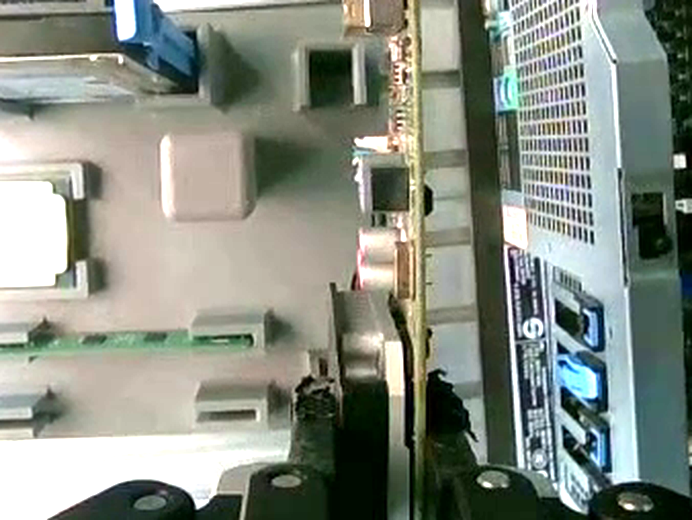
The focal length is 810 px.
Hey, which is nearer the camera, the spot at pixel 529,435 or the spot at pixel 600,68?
the spot at pixel 600,68
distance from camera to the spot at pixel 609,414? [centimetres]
27.2 centimetres
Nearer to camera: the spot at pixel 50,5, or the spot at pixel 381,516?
the spot at pixel 381,516
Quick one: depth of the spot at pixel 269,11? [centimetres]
39.1 centimetres
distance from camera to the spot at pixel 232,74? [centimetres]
39.3 centimetres
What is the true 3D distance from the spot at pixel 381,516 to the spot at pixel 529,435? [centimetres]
28.5 centimetres
